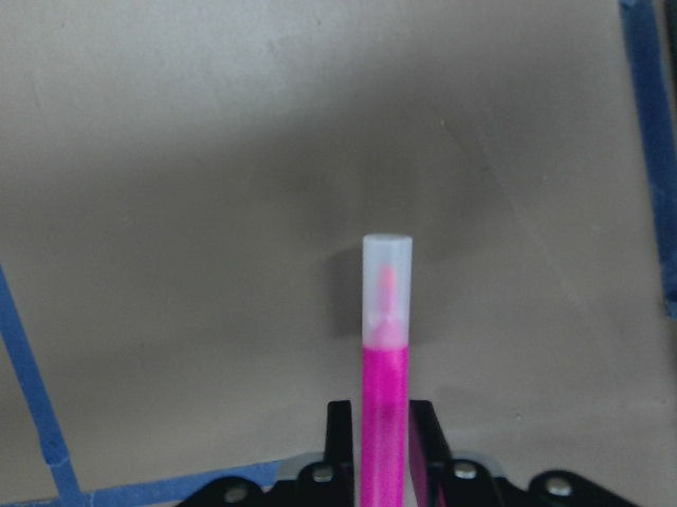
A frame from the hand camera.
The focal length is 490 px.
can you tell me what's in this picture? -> a black gripper is holding a bright pink marker with a clear cap over a plain greyish-brown surface marked with blue tape.
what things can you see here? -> a pink marker, a black gripper, blue tape, a greyish-brown surface
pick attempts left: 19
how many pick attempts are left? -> 19 attempts
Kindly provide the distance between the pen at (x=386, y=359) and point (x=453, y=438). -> 4.4 centimetres.
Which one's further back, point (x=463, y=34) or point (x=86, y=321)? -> Point (x=86, y=321).
